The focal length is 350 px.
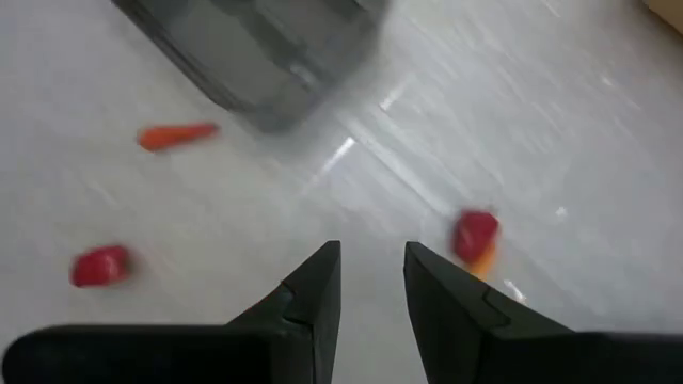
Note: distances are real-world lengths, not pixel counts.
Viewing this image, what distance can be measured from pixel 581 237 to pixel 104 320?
348mm

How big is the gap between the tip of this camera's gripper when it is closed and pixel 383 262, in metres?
0.143

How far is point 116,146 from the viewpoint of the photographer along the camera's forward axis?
0.257m

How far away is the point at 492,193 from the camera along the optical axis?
25.2 centimetres

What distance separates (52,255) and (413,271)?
0.278 meters

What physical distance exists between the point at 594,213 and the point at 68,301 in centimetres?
38.5

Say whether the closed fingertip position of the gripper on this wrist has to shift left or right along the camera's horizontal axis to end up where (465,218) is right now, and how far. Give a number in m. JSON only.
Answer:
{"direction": "right", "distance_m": 0.075}

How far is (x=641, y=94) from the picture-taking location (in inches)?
10.16

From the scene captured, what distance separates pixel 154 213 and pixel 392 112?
0.190 metres

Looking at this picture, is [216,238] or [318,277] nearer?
[318,277]

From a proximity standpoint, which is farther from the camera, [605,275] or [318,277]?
[605,275]

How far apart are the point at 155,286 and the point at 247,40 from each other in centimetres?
19.4

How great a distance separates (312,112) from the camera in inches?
10.12

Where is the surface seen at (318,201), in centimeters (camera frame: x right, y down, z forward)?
(-1.8, 0.4, 25.2)

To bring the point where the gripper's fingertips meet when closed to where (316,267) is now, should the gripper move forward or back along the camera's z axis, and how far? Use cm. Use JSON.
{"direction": "back", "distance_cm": 2.5}

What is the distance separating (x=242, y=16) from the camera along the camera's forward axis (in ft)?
0.867

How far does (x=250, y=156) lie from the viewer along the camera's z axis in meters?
0.255

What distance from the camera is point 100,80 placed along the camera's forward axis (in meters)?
0.262

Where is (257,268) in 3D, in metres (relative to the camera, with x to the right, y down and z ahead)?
(-0.061, 0.052, 0.248)

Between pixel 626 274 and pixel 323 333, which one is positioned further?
pixel 626 274

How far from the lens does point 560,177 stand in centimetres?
25.3

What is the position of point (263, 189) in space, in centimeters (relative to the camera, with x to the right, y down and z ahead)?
(-5.9, -0.4, 25.3)

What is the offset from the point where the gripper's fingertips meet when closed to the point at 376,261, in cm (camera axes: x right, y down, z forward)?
(1.3, 2.9, 13.9)

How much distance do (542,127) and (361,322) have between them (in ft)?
0.642

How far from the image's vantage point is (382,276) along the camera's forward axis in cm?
24.7
